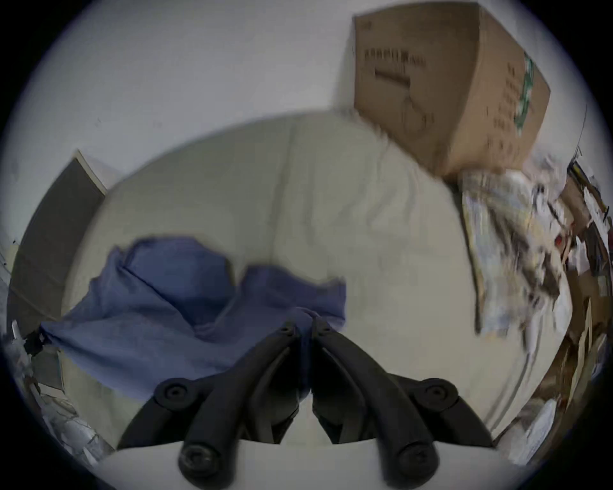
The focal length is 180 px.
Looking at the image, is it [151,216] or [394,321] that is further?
[151,216]

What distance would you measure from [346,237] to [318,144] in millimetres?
279

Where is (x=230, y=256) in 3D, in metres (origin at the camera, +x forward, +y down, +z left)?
(0.257, 0.016, 0.114)

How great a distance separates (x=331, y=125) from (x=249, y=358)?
22.61 inches

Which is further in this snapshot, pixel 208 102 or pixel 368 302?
pixel 208 102

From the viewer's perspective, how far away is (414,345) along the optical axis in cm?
17.6

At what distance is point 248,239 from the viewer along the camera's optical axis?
27.0cm

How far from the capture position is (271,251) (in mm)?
257

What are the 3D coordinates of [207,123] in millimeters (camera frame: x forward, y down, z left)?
(625, -553, 453)

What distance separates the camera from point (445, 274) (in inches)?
8.53

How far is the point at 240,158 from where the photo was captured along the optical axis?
40.0cm

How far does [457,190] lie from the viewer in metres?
0.306

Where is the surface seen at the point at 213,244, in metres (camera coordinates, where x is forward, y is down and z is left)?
(0.271, -0.002, 0.151)

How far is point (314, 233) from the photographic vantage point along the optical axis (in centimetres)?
26.7

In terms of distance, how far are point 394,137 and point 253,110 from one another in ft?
1.964

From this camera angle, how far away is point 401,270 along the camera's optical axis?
0.747 feet

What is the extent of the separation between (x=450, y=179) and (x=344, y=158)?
0.267m

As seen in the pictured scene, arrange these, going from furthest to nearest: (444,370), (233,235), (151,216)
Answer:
(151,216), (233,235), (444,370)

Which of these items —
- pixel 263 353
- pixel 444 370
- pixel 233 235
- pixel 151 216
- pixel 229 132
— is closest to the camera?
pixel 263 353

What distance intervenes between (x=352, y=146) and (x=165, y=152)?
73.5 centimetres

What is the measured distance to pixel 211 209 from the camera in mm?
314

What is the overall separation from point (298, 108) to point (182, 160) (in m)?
0.469
